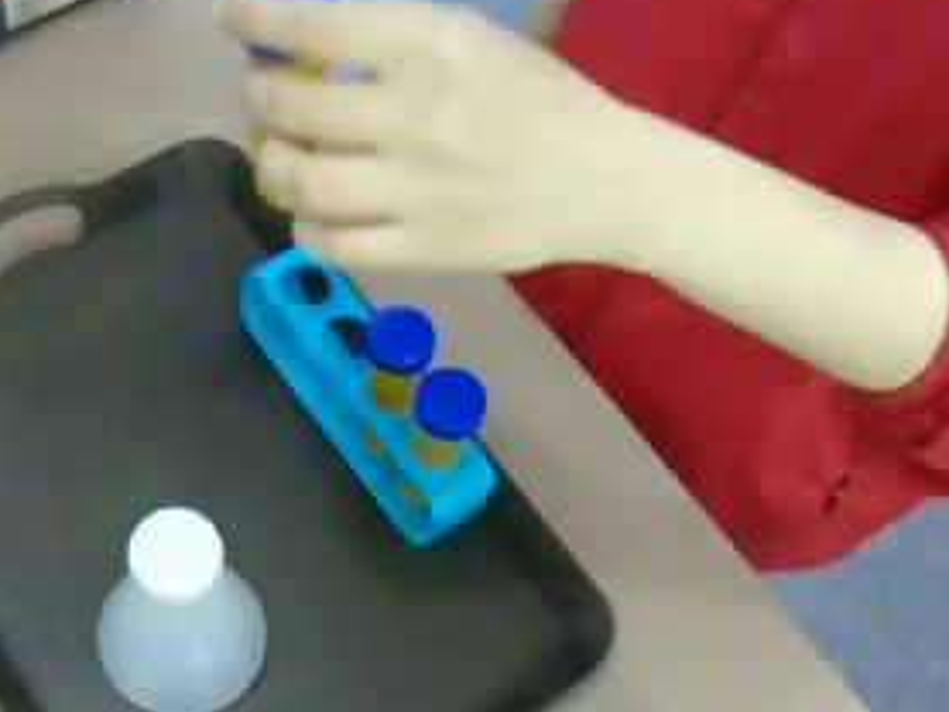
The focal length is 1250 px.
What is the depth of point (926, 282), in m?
0.42
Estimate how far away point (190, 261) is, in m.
0.73
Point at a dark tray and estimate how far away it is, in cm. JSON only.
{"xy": [42, 405], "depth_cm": 67.7}
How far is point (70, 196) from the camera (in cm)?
71.2
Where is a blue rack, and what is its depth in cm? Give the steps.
Location: (303, 309)
Opposite edges: (262, 265), (465, 519)
Apparent size = sqrt((465 - 262)^2 + (519 - 265)^2) = 325 px
Real size: about 17.2 cm
Depth = focal length * real size / apparent size = 1250 * 17.2 / 325 = 66.2 cm
